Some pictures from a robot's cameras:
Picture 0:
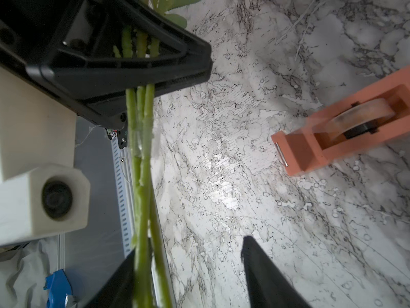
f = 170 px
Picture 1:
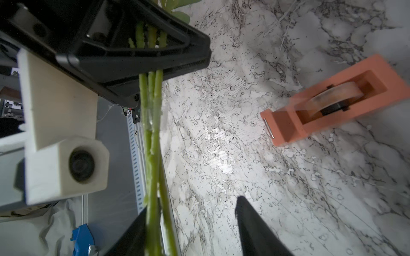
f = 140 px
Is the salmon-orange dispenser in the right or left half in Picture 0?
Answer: right
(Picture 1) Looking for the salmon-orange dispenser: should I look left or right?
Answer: right
